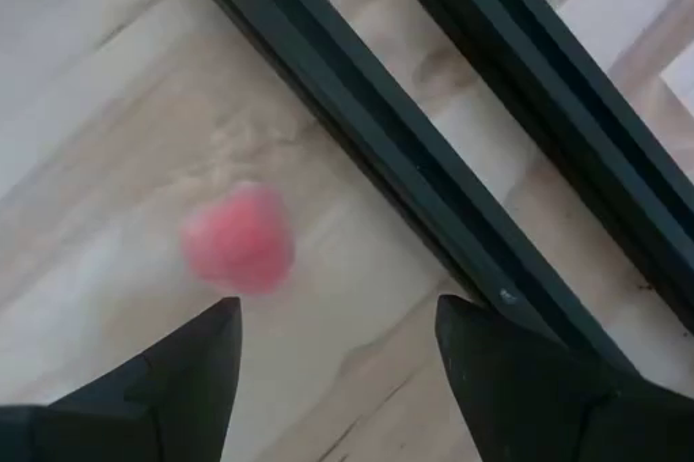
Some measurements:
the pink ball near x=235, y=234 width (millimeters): 35
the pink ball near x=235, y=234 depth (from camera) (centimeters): 14
